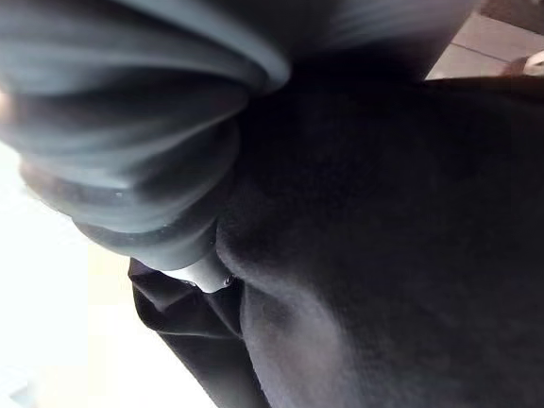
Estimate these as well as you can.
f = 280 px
Query: please estimate depth for point (331, 59)
Result: 65mm
Query: please estimate depth for point (386, 217)
Result: 64mm
Query: please estimate depth for point (123, 206)
Result: 55mm
Query: please estimate depth for point (38, 89)
Result: 38mm
Query: please estimate depth for point (452, 128)
Result: 70mm
Query: please estimate depth for point (512, 154)
Result: 65mm
Query: i need the depth for point (179, 154)
Result: 54mm
